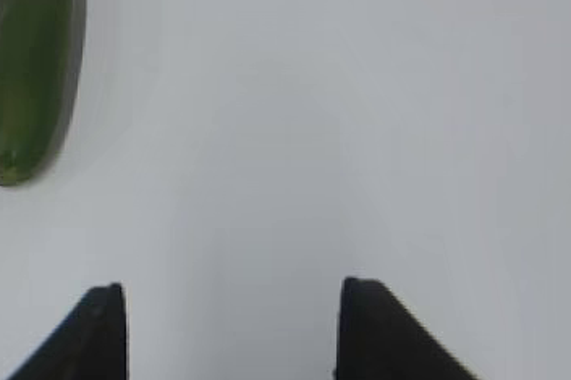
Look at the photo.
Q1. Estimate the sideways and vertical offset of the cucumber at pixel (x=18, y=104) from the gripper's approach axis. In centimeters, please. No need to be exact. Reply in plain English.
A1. In gripper coordinates, pointing the fingers straight at the cucumber at pixel (x=18, y=104) calls for a shift of 10 centimeters left and 5 centimeters down.

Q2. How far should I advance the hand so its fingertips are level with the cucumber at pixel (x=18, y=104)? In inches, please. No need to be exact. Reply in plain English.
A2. Moving straight along its axis, the tool tip reaches the level of the cucumber at pixel (x=18, y=104) after 10 inches.

